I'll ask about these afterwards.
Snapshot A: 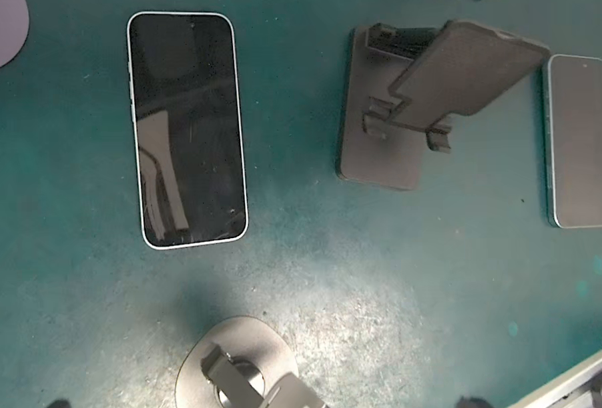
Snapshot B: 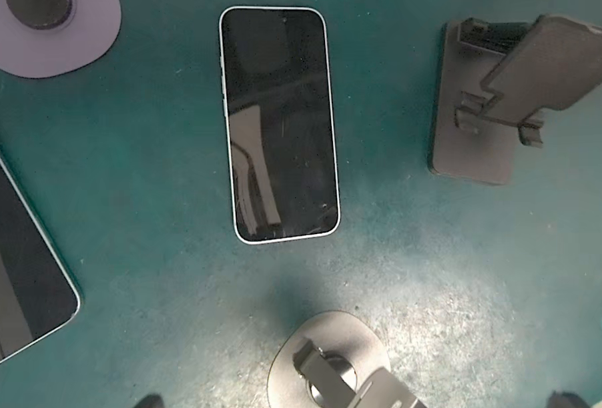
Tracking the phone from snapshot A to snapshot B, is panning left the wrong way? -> yes
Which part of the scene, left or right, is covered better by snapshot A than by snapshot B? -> right
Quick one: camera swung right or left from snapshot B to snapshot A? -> right
